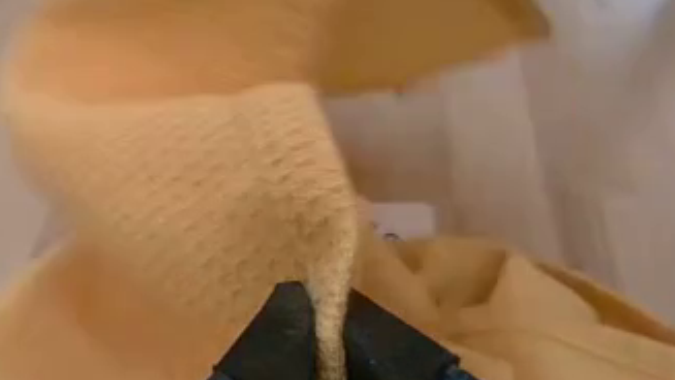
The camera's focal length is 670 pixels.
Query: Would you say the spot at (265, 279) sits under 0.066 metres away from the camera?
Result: No
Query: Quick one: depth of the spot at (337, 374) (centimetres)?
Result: 8.8 centimetres.
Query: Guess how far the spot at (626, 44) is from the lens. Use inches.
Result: Approximately 17.6 inches.
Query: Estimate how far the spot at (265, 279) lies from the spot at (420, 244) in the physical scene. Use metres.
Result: The distance is about 0.182 metres.
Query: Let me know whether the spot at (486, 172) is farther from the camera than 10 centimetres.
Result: Yes
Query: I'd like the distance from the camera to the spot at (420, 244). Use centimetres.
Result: About 29.6 centimetres.
